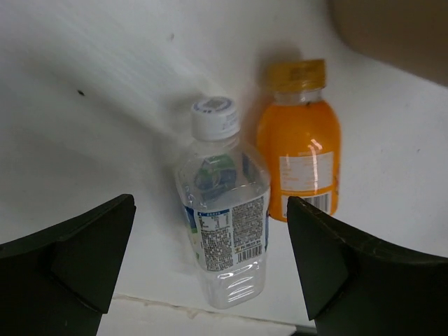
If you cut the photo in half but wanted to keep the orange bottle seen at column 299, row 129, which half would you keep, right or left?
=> Right
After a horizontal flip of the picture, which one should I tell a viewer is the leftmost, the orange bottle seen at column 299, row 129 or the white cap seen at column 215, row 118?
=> The orange bottle
